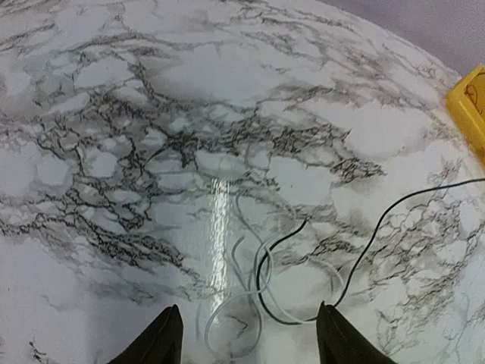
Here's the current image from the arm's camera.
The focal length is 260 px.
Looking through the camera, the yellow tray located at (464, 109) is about 29.4 centimetres away.
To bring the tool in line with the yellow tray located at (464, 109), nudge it right.
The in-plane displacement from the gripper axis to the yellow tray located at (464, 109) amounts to 34.5 centimetres to the right and 7.7 centimetres up.
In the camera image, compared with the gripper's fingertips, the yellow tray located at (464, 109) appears higher.
